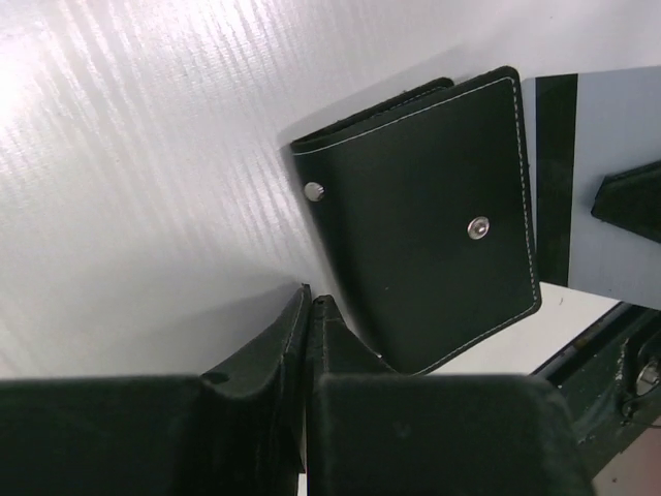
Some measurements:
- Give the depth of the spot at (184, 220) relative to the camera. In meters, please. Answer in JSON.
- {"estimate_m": 0.124}
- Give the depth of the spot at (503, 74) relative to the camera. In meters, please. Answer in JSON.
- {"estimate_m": 0.134}
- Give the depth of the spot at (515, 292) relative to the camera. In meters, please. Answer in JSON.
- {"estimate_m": 0.168}
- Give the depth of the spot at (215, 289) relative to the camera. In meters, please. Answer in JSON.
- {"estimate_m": 0.134}
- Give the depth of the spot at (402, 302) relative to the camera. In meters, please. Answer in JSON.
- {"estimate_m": 0.152}
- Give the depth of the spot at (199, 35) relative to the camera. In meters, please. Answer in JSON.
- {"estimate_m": 0.112}
